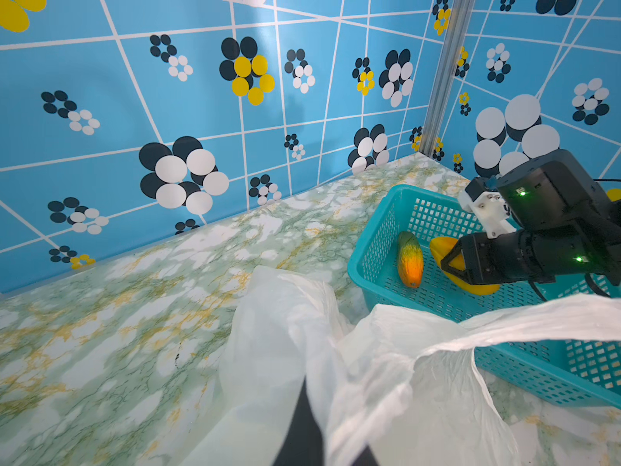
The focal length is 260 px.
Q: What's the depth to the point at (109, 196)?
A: 19.9 inches
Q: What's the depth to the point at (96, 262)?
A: 21.5 inches
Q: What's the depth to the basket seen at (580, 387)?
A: 10.4 inches
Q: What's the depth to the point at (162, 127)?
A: 19.0 inches
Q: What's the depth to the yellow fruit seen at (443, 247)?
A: 17.3 inches
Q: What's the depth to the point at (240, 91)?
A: 20.0 inches
